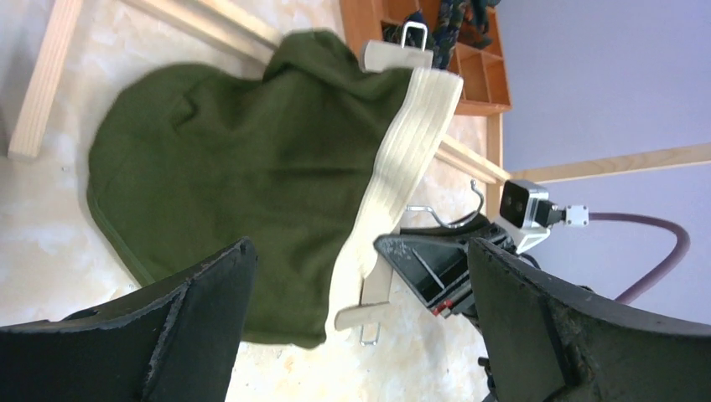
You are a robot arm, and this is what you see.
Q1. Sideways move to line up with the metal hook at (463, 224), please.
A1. Right by 100 mm.

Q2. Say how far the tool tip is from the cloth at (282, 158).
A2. 172 mm.

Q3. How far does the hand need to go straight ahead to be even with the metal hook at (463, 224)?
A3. 132 mm.

